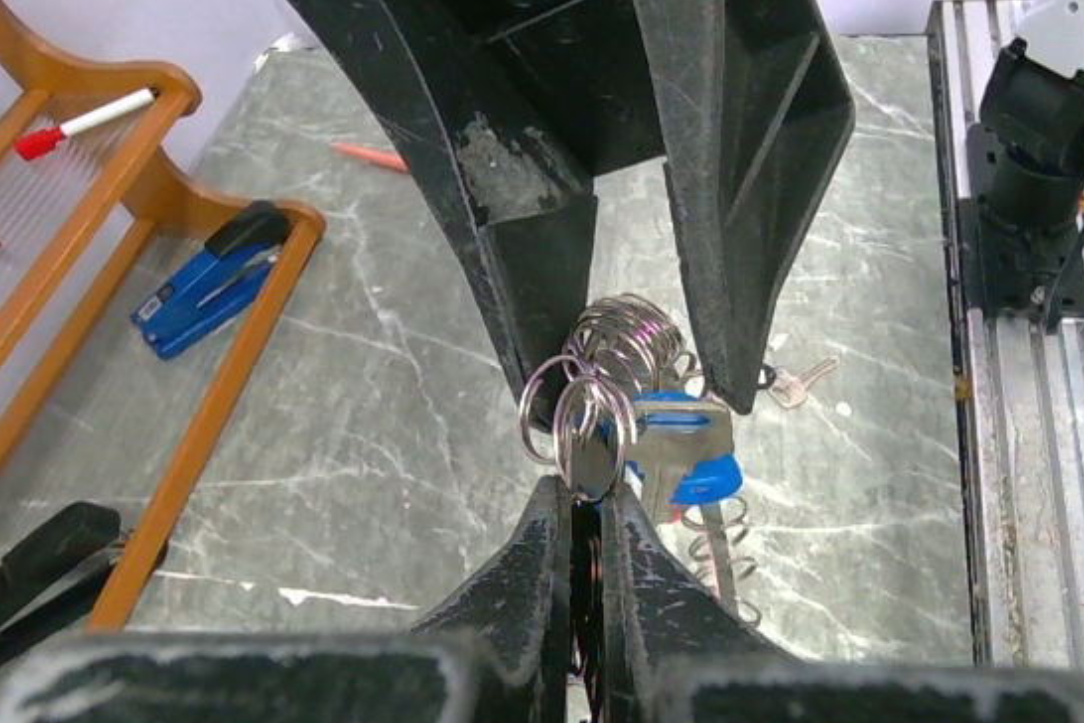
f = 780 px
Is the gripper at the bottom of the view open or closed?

Its fingers are nearly closed, pinching the keys and rings.

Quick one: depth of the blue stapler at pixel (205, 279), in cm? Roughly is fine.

62 centimeters

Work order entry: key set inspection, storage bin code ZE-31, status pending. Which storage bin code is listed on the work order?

ZE-31

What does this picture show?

It shows black gripper fingers around keys and metal rings above a marble-patterned surface, beside a wooden rack holding stationery.

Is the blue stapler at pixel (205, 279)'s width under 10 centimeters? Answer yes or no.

yes

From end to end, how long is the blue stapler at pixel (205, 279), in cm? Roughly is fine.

15 centimeters

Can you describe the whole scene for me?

Black gripper jaws reach in from the top and bottom over a grey-green, marble-patterned surface, with a bunch of keys, metal rings and a wire coil between them. On the left is an orange-brown wooden rack with a blue stapler and a red-capped white marker on it. A metal rail with a black fixture runs along the right side.

